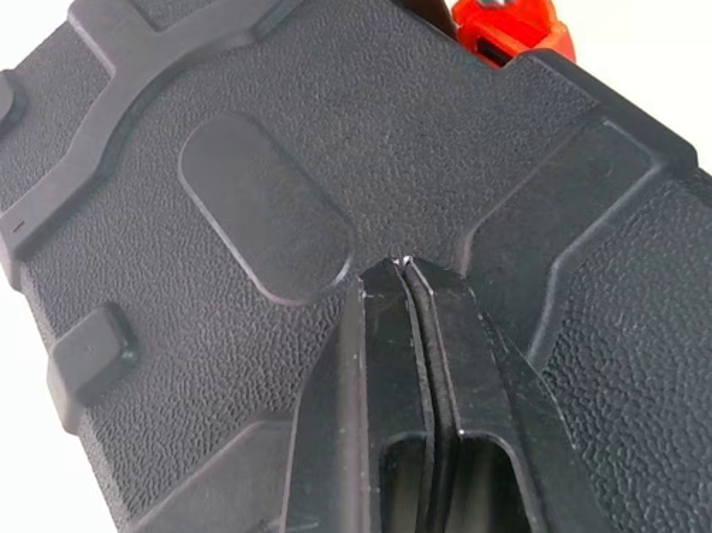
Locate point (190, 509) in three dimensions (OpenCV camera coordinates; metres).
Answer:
(-0.031, 0.045, 0.105)

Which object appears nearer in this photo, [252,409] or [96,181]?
[252,409]

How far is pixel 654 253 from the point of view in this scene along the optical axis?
0.333 feet

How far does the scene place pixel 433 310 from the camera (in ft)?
0.25

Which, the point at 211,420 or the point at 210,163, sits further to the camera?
the point at 210,163

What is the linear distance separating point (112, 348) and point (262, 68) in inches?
3.08

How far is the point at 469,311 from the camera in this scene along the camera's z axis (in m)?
0.08

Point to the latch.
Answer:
(511, 24)

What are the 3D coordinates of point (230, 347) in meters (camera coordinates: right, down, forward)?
(-0.026, 0.017, 0.118)

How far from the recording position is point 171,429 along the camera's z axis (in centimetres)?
11.5

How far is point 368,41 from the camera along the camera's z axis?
0.13 m

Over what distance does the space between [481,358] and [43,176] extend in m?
0.15

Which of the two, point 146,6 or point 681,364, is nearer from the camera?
point 681,364

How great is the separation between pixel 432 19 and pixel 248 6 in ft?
0.17

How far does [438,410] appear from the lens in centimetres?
6.3

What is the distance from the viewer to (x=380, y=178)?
122 millimetres

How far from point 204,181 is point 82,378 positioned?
0.178 ft

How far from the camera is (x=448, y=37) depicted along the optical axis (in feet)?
0.41
